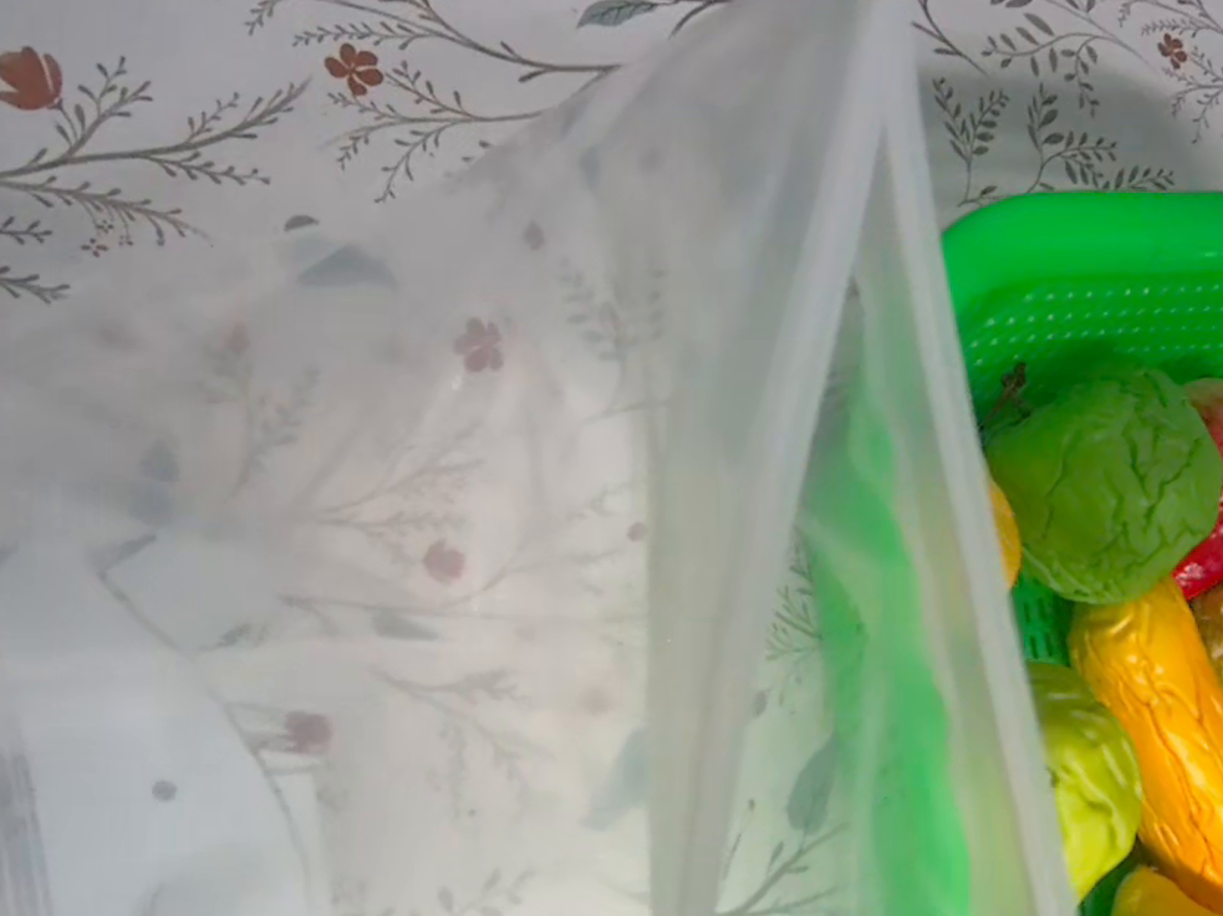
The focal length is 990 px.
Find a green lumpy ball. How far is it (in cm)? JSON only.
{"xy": [1107, 470], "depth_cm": 28.3}
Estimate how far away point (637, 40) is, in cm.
32.1
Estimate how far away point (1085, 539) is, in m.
0.29
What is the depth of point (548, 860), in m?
0.27
